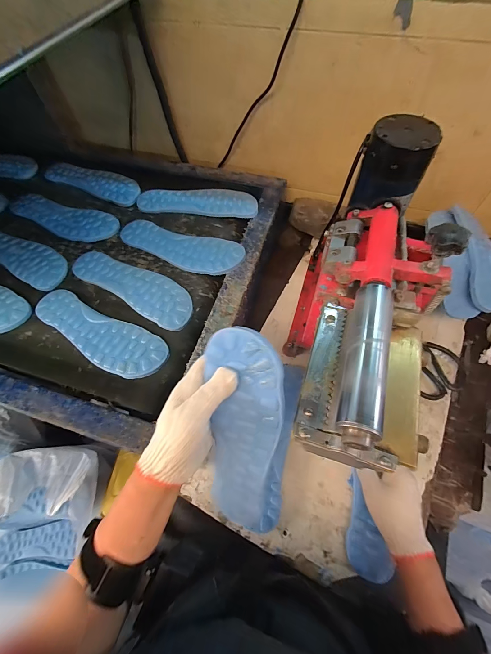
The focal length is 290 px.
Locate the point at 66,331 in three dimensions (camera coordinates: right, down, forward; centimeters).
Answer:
(-29.2, 0.8, 47.4)

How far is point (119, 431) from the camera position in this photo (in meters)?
0.40

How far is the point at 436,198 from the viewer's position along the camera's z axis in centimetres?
57.5

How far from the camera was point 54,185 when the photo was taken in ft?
2.11

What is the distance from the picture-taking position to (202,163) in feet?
2.22

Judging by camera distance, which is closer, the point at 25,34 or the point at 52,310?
the point at 25,34

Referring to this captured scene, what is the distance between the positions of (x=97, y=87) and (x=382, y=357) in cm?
75.4

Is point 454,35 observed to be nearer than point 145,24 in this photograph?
Yes

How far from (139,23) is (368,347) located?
64.4 cm

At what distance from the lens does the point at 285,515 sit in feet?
1.42

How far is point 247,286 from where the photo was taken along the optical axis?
1.637 ft

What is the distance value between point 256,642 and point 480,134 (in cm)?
73.4

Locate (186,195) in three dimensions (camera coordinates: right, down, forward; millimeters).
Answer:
(-124, -275, 609)

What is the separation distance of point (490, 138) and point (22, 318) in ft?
2.73

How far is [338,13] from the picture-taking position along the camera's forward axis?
41.4 centimetres

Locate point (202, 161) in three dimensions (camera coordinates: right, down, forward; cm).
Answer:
(-10.1, -38.5, 67.5)

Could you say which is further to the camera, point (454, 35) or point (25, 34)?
point (454, 35)

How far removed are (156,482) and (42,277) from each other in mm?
453

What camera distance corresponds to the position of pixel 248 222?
57.2cm

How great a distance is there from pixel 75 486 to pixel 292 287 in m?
0.64

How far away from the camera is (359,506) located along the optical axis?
16.52 inches

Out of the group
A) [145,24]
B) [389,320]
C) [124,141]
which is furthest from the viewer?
[124,141]

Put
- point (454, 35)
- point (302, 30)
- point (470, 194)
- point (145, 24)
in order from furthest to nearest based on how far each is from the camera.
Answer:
point (470, 194) → point (145, 24) → point (302, 30) → point (454, 35)
